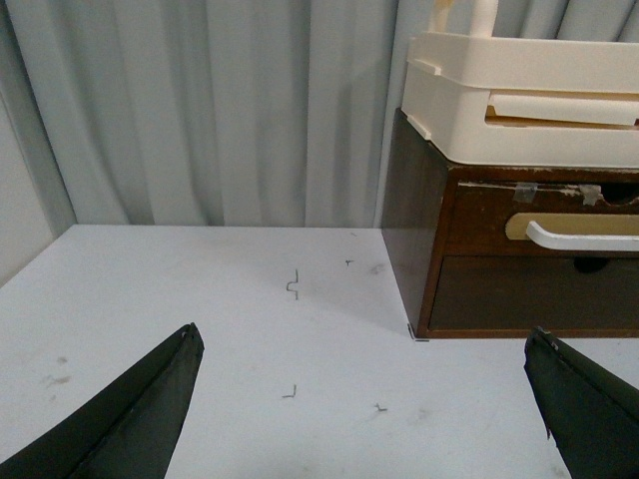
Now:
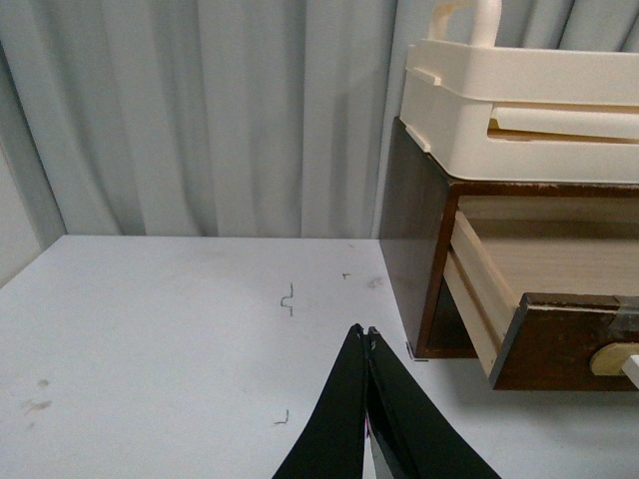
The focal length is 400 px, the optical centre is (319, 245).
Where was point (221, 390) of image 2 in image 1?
[231, 367]
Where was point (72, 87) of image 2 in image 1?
[84, 79]
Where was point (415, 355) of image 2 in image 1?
[416, 336]
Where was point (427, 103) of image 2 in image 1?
[428, 93]
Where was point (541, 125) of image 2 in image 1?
[536, 111]
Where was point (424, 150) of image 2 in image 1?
[425, 137]
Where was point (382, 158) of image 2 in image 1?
[384, 148]
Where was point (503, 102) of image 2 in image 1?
[500, 89]
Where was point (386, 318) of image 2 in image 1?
[388, 302]
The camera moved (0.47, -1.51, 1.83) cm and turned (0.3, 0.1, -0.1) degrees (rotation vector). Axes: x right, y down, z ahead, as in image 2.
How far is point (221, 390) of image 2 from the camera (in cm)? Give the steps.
Match in image 1: (231, 367)
Lens distortion: small
With the camera's turn undone = (231, 367) rotated by (-0.3, -0.1, 0.1) degrees = (230, 369)
Disparity in y = 369 - 390 = -21 px
Pixels from centre = 369 - 245 = 124 px
Depth = (focal length × move down - pixels from centre × move ahead) / disparity = (400 × (-1.51) - 124 × 1.83) / (-21) = (-604 - 226.92) / (-21) = -830.92 / (-21) = 39.6 cm
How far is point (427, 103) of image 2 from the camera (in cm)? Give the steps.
Match in image 1: (428, 93)
Lens distortion: small
With the camera's turn undone = (428, 93) rotated by (-0.3, -0.1, 0.1) degrees = (427, 96)
Disparity in y = 96 - 103 = -7 px, too small to triangulate
Depth ≈ 41.8 cm
